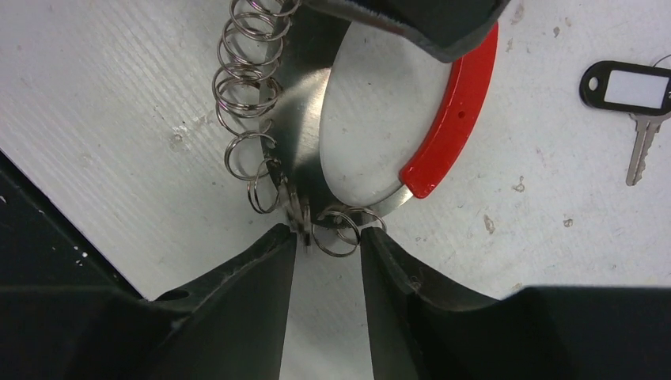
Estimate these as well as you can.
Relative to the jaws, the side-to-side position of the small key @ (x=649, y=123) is 160 millimetres to the right.
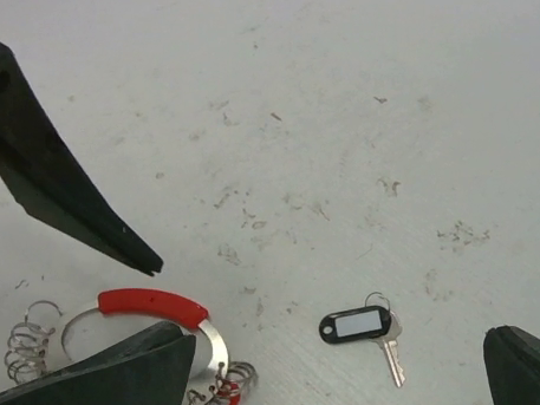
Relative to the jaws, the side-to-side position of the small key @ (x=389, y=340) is 32 millimetres to the right.
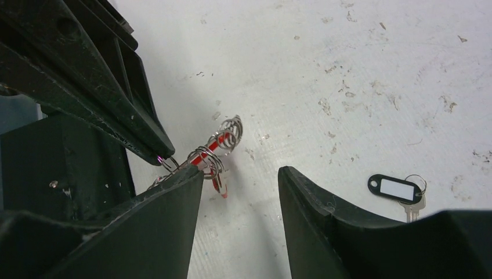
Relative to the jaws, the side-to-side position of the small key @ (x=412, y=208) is 165 millimetres to the right.
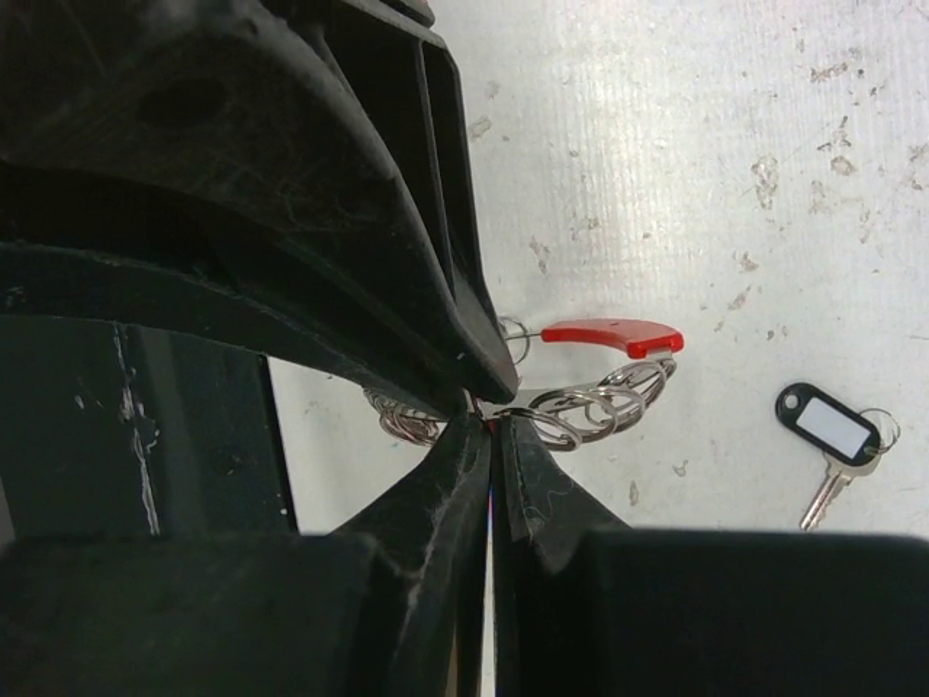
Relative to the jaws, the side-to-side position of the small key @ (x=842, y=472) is 155 millimetres to the right.
